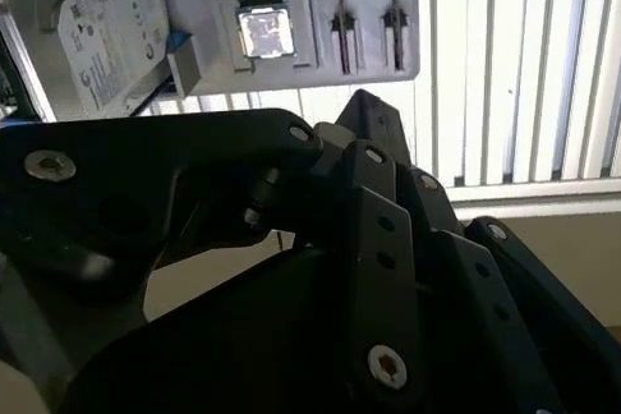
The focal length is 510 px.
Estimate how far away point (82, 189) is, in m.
0.071
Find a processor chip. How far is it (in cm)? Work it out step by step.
Location: (265, 24)
Edges: (240, 35), (291, 29)
Span in pixels = sqrt((291 - 240)^2 + (35 - 29)^2) = 51 px
True span: about 3.5 cm
Depth = focal length * true span / span in pixels = 510 * 3.5 / 51 = 35.0 cm
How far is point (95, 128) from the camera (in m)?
0.083
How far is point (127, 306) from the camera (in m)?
0.070
